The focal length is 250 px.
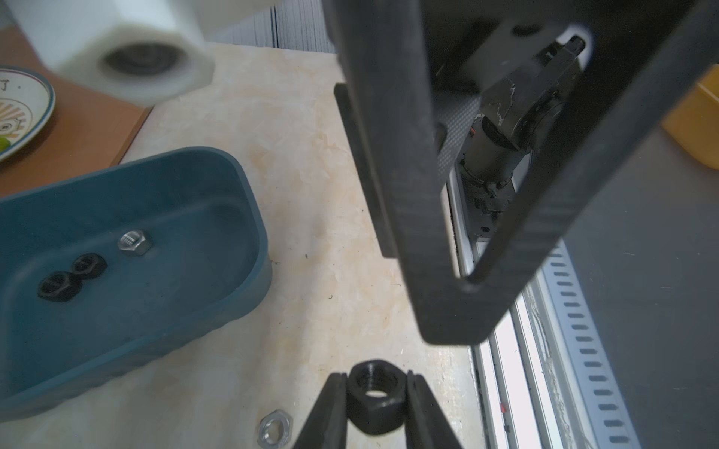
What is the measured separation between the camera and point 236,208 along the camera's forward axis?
28.3 cm

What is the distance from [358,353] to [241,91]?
0.390 meters

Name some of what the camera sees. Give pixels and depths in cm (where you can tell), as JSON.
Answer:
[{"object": "silvery nut", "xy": [134, 241], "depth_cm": 24.8}, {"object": "black nut", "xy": [375, 392]}]

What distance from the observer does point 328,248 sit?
274 mm

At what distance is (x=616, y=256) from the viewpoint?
0.293 m

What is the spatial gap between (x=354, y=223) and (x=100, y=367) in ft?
0.732

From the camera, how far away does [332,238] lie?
280 millimetres

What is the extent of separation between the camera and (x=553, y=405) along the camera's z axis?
220 millimetres

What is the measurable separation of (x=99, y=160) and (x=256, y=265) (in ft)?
0.909

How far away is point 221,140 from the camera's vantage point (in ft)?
1.092

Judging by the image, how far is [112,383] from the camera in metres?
0.203

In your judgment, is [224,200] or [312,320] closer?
[312,320]

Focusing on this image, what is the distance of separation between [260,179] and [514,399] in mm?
339

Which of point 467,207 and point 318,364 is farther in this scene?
point 467,207

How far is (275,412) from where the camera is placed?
7.70 inches

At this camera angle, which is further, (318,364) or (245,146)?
(245,146)

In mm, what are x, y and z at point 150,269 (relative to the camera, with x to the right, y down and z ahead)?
(-212, 30, 246)

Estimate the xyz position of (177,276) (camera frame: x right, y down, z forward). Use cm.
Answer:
(-18.5, 3.7, 24.4)
